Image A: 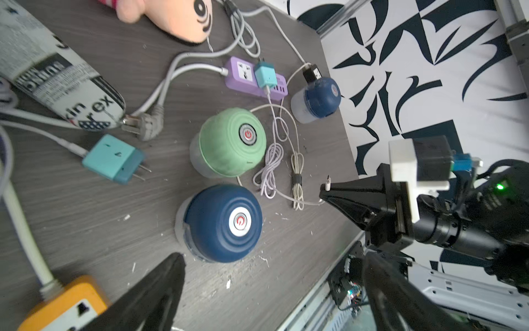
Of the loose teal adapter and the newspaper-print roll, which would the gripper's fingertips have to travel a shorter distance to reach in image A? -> the loose teal adapter
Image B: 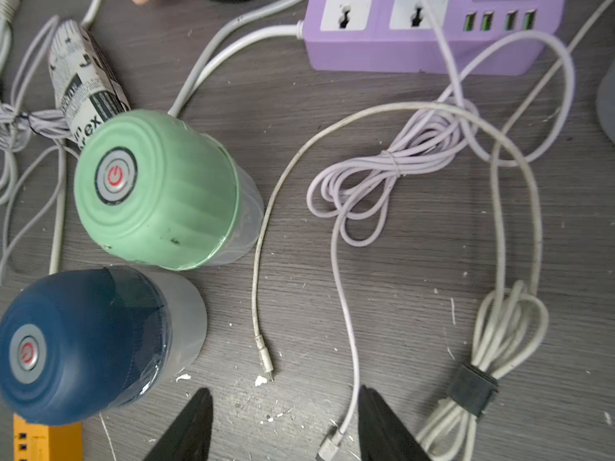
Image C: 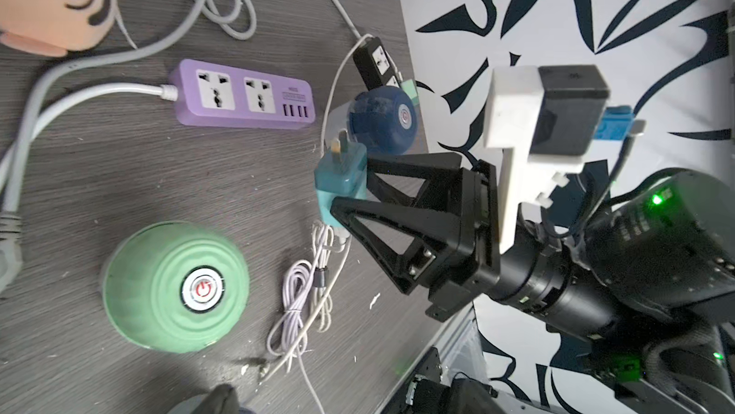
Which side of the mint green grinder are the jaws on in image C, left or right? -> right
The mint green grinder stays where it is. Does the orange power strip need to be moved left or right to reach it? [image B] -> right
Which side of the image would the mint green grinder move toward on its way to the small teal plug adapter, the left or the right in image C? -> right
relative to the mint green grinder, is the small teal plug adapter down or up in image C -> up
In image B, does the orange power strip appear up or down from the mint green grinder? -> down
